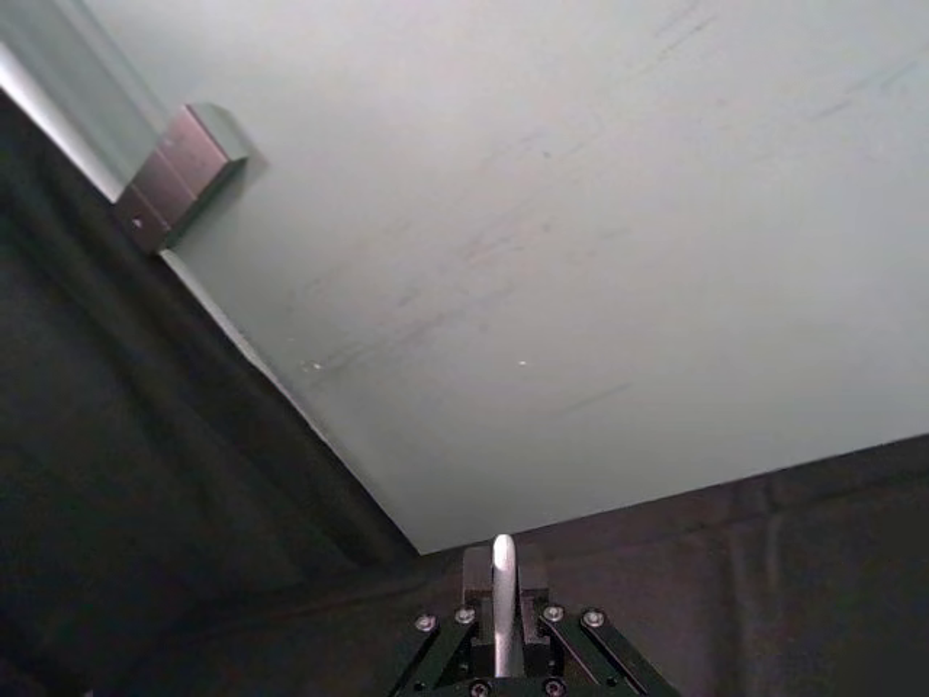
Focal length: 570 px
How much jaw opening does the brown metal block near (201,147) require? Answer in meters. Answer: 0.096
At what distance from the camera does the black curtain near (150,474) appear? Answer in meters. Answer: 0.872
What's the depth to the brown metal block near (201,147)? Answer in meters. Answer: 0.754
